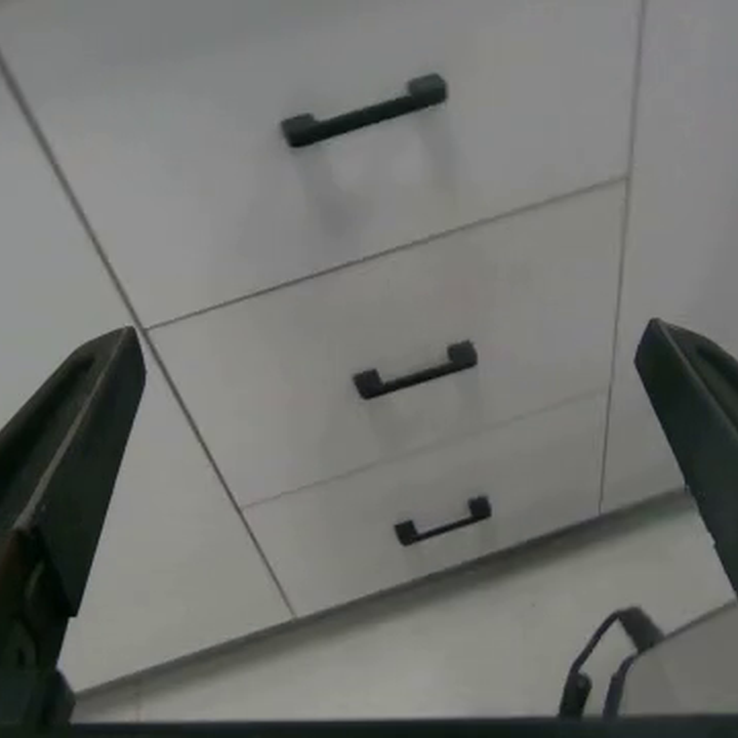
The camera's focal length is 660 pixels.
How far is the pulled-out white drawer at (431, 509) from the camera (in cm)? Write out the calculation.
Physical span ≈ 36.7 cm
Opposite edges: (269, 563), (599, 455)
Span in the image = √((599 − 269)² + (563 − 455)²) = 347 px
Depth = focal length × physical span ÷ span in the image = 660 × 36.7 ÷ 347 = 69.8 cm
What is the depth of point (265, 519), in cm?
61.9
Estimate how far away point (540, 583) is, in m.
0.821
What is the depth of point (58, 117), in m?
0.358
